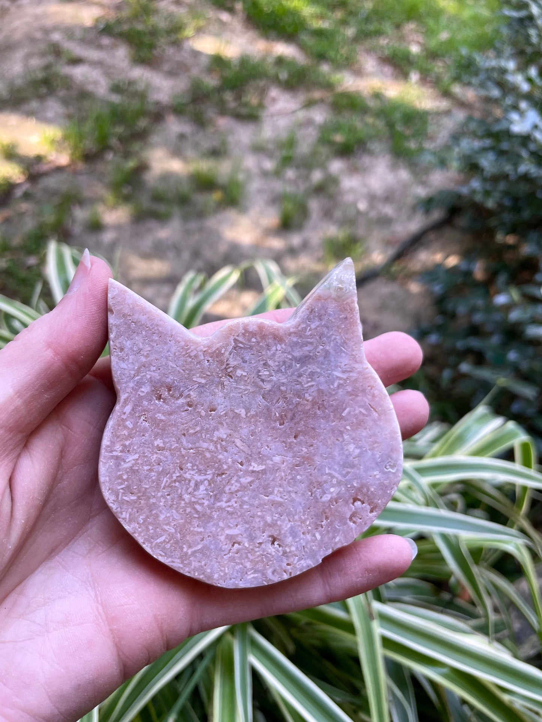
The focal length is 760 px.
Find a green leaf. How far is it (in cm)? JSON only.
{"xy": [442, 523], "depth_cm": 40.8}
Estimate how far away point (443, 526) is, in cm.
40.6
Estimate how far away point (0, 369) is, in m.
0.33
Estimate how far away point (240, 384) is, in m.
0.36
